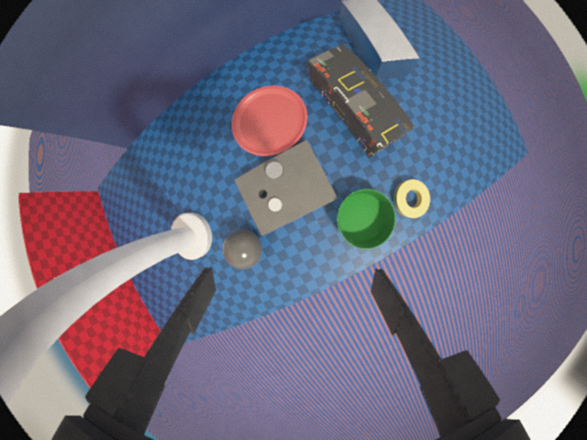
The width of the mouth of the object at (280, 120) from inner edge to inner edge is 5 inches.
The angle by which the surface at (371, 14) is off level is 0 degrees.
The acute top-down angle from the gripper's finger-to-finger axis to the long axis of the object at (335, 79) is 56 degrees.
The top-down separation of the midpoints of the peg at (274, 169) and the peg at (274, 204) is 2 inches.
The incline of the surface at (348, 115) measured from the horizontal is 89 degrees.
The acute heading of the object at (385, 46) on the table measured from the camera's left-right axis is 73 degrees.
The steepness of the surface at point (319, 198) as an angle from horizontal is 0 degrees.
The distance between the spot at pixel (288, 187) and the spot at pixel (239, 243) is 5 inches.
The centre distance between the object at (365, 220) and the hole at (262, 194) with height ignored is 7 inches.
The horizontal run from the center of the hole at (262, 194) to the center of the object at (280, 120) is 5 inches.
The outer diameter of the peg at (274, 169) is 1 inch.
